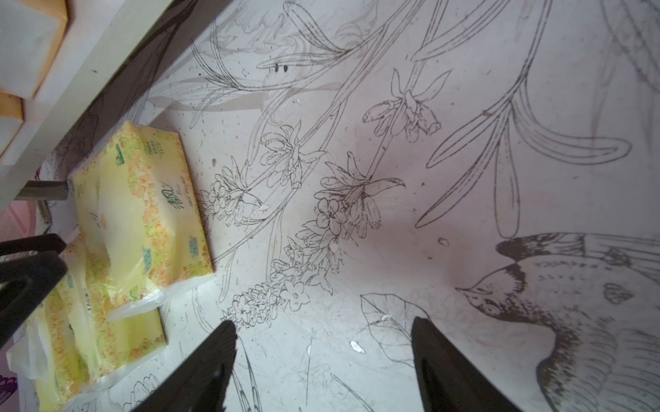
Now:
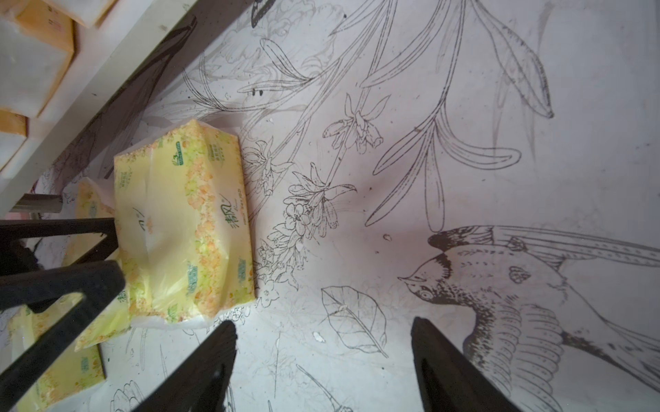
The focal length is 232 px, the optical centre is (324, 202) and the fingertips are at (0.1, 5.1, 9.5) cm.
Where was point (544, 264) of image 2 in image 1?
[653, 283]
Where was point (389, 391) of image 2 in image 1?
out of view
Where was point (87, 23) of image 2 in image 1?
out of view
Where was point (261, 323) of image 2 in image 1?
[290, 328]
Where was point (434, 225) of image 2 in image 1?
[505, 230]
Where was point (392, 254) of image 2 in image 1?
[449, 261]
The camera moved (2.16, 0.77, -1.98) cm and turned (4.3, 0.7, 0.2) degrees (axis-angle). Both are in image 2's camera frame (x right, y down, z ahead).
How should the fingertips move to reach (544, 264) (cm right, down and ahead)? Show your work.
In image 1: (653, 283)
Lens distortion: small
Without the rotation = (653, 283) rotated by (-4.3, -0.7, -0.2) degrees = (654, 300)
Parallax in x = 654 - 544 = 110 px
Pixels from centre = 654 - 324 = 330 px
Depth = (focal length * move right - pixels from centre * move ahead) / parallax = (232 * 2.16 - 330 * (-1.98)) / 110 = (501.12 - (-653.4)) / 110 = 1154.52 / 110 = 10.5 cm
Right of the camera = (x - centre x) * depth / focal length = (544 - 324) * 10.5 / 232 = 10.0 cm
Down from the camera = (y - centre y) * depth / focal length = (264 - 202) * 10.5 / 232 = 2.8 cm
From the fingertips = (right, down, depth) - fingertips = (10.0, 2.8, 10.5) - (0.1, 5.1, 9.5) = (9.9, -2.3, 1.0) cm
Would the fingertips close on that exact spot? no
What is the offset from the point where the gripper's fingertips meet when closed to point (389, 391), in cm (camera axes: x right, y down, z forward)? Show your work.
In image 1: out of view, so can't triangulate
Depth ~ 12.9 cm
Right of the camera ~ 3.6 cm
Down from the camera ~ 9.9 cm
From the fingertips = (right, down, depth) - fingertips = (3.6, 9.9, 12.9) - (0.1, 5.1, 9.5) = (3.5, 4.8, 3.4) cm
Would the fingertips close on that exact spot? no
